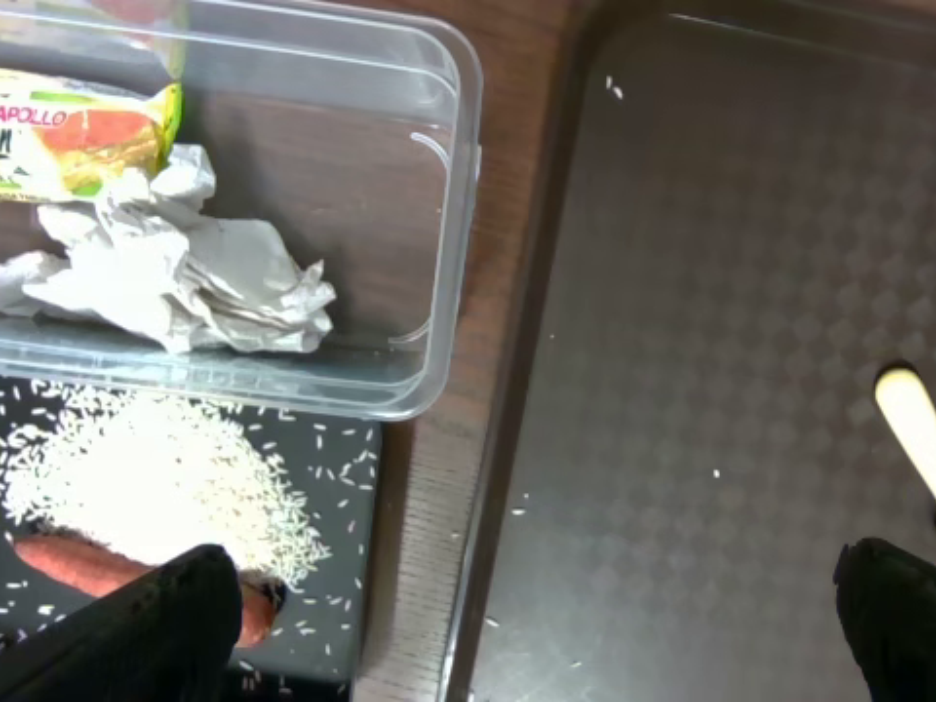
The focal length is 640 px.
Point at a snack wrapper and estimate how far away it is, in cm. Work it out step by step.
Pixel: (51, 137)
Edges: (33, 202), (44, 74)
Size in pixels = sqrt((44 - 33)^2 + (202 - 74)^2) = 128 px
True size: about 5.7 cm
Depth = focal length * true size / size in pixels = 640 * 5.7 / 128 = 28.5 cm
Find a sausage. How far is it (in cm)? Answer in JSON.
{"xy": [102, 568], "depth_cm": 31.0}
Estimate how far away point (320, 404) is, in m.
0.264
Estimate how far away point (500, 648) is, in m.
0.323
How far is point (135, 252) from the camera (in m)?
0.257
